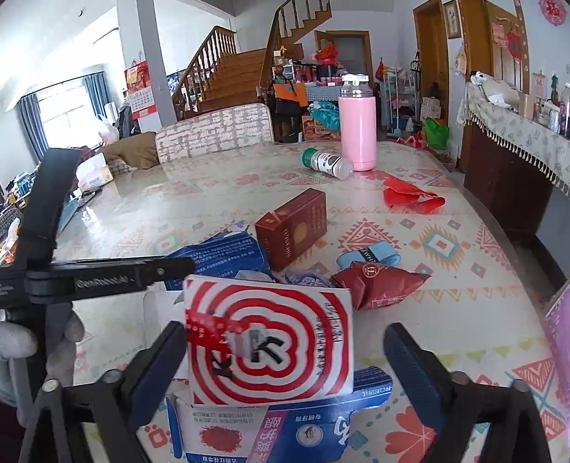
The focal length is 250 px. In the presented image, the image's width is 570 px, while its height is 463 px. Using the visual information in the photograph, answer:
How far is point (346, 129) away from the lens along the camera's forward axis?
42.3 cm

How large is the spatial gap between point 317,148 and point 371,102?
238 mm

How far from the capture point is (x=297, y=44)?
8.784 ft

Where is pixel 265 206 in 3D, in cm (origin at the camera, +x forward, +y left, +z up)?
(38.8, 3.0, 3.8)

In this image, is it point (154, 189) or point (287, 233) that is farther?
point (154, 189)

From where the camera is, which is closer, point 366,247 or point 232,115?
point 366,247

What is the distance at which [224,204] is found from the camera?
0.414 metres

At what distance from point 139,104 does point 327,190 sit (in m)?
2.945

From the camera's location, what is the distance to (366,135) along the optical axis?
0.416 meters

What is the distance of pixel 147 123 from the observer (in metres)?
2.441

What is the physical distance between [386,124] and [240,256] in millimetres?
3993

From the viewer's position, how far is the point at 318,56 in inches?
101.83

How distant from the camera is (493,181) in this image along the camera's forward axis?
1019 mm

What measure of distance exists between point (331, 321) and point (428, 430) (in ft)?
0.404

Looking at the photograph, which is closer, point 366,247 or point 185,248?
point 185,248

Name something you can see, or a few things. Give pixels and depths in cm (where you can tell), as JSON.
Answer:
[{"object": "red-and-white box", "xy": [273, 343], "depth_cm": 9.9}, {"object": "blue carton", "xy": [277, 432], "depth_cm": 10.3}, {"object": "pink bottle", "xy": [357, 134], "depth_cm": 41.7}, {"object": "light blue roll", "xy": [367, 259]}]

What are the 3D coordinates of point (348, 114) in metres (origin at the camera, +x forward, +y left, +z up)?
(0.403, -0.112, 0.210)

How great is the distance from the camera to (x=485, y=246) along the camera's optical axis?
245 mm
